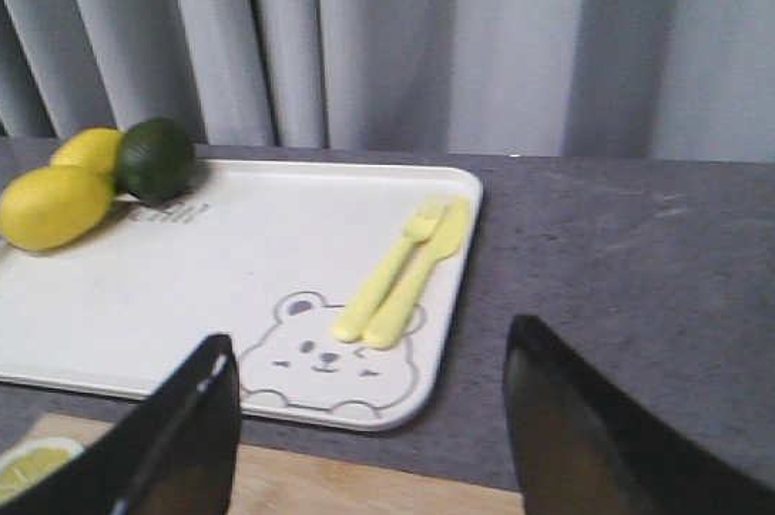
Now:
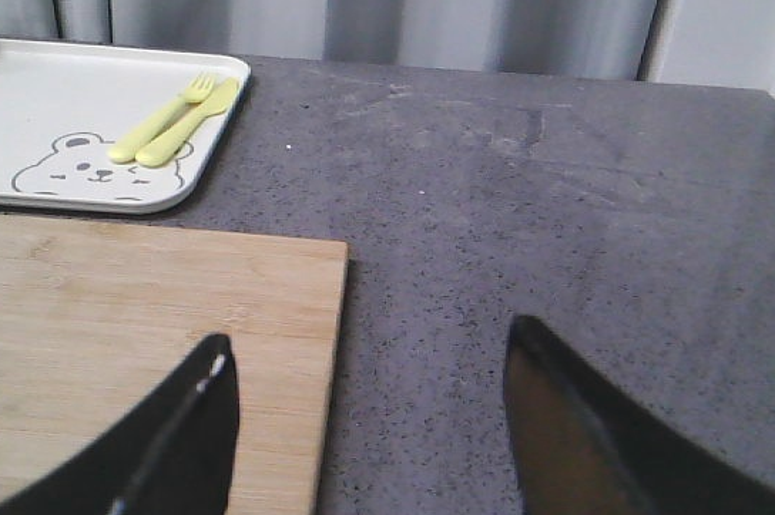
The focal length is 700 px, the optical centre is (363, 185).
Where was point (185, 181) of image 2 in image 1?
[421, 376]
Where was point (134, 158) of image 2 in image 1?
[361, 336]
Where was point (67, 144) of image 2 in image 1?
[290, 310]
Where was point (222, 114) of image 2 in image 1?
[455, 257]
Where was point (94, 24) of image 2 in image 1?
[311, 128]
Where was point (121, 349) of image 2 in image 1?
out of view
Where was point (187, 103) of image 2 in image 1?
[414, 243]
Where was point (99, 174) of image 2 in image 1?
[324, 360]
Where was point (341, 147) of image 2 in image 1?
[604, 308]
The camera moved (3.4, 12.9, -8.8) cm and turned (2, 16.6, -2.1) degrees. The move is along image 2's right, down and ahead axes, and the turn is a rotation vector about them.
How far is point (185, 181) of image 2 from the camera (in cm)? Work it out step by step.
Same point in image 1: (421, 376)
Lens distortion: small
With the camera's turn undone = (421, 376) rotated by (-2, -16.6, 2.1) degrees = (208, 405)
Disparity in y = 405 - 181 = 224 px
Pixels from centre = 405 - 185 = 220 px
Depth = (focal length * move down - pixels from centre * move ahead) / disparity = (700 * 12.9 - 220 * (-8.8)) / 224 = (9030 - (-1936)) / 224 = 10966 / 224 = 49.0 cm
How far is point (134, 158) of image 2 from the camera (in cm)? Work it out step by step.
Same point in image 1: (361, 336)
Lens distortion: small
With the camera's turn undone = (361, 336) rotated by (-2, -16.6, 2.1) degrees = (145, 365)
Disparity in y = 365 - 158 = 207 px
Pixels from centre = 365 - 185 = 180 px
Depth = (focal length * move down - pixels from centre * move ahead) / disparity = (700 * 12.9 - 180 * (-8.8)) / 207 = (9030 - (-1584)) / 207 = 10614 / 207 = 51.3 cm
